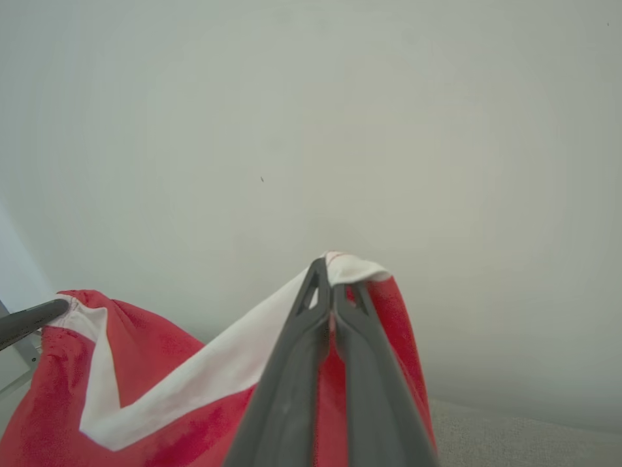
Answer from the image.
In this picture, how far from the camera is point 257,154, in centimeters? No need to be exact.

49

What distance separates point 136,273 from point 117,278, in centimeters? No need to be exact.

8

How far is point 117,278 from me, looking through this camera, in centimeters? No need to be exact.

82

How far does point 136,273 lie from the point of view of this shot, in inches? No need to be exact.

30

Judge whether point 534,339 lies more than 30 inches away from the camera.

No.

